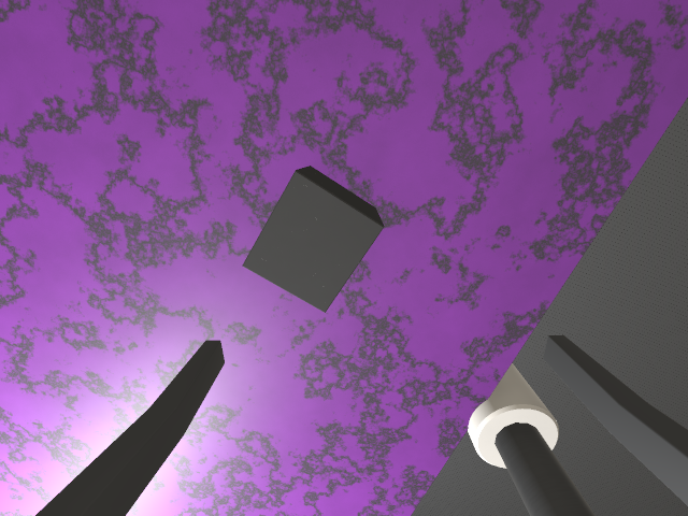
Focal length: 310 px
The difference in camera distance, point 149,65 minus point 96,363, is -9 cm.
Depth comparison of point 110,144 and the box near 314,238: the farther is point 110,144.
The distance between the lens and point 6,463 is 39 cm.
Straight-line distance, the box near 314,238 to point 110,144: 21 cm.
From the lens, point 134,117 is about 26 cm away.
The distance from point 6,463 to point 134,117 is 47 cm.
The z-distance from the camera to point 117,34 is 24 cm.
